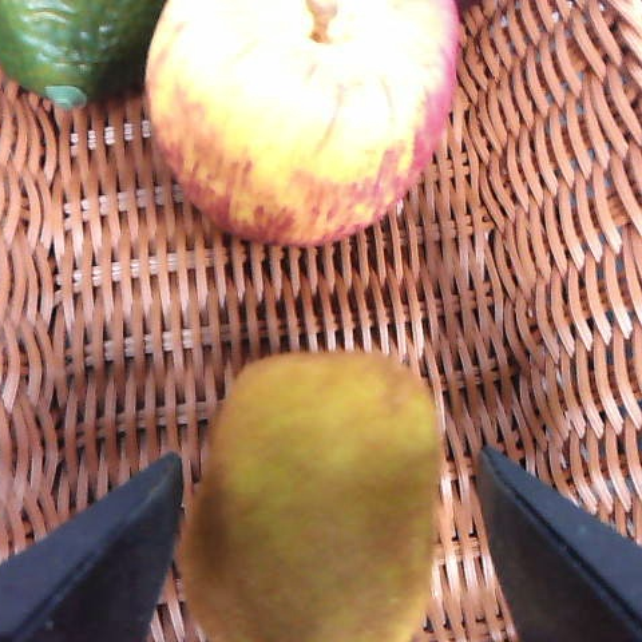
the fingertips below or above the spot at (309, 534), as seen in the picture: above
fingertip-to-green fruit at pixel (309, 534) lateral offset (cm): left by 0.5
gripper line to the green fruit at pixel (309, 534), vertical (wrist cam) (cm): down by 0.8
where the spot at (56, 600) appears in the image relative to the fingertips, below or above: below
